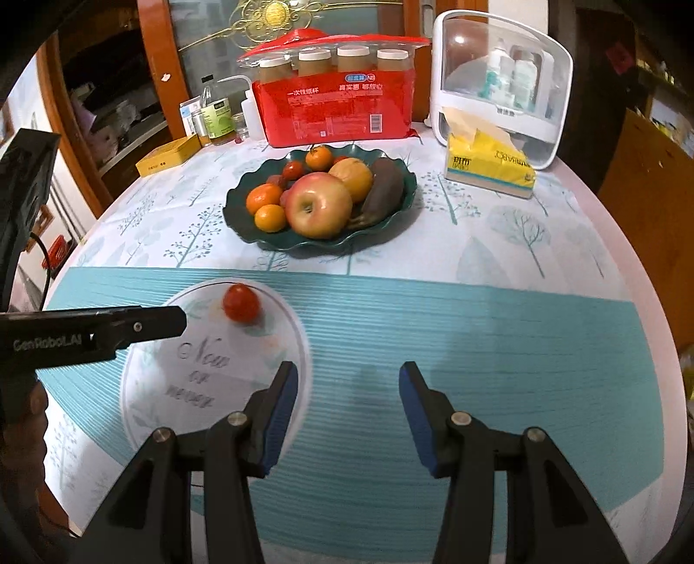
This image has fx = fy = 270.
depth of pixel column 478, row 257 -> 25.0 cm.
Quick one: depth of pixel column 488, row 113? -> 31.5 cm.
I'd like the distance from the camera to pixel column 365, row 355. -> 19.8 cm.
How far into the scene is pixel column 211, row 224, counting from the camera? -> 31.9 cm.
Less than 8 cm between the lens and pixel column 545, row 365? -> No.
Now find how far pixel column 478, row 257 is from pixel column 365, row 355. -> 15.8 cm.
